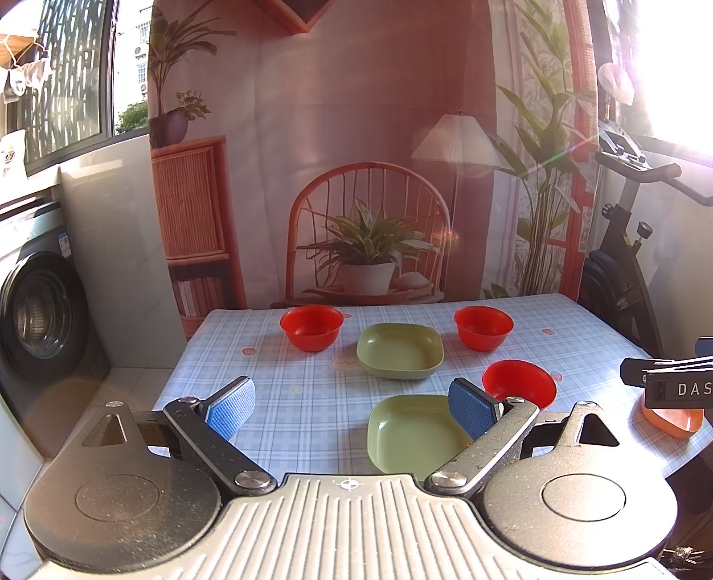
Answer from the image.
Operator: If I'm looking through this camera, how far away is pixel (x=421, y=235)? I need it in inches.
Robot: 30.7 inches
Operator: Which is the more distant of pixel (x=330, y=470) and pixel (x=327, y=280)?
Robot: pixel (x=327, y=280)
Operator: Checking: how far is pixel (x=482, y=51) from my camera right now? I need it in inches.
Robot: 22.6 inches
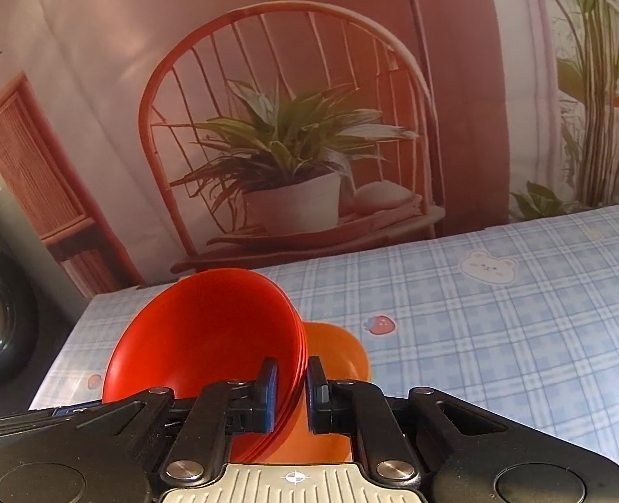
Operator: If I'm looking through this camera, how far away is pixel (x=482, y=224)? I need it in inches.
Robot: 21.5 inches
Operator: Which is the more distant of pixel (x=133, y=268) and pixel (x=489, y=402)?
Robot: pixel (x=133, y=268)
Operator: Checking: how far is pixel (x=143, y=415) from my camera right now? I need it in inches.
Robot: 2.8 inches
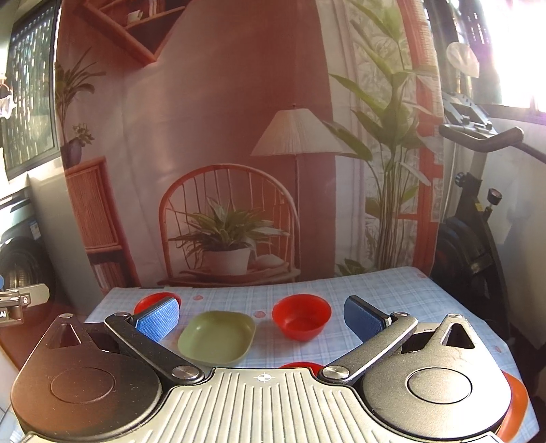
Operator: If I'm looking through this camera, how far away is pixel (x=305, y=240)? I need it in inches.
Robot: 30.0 inches
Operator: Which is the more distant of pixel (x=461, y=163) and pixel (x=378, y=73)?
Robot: pixel (x=461, y=163)
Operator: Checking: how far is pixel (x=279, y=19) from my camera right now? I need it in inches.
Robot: 19.7 inches
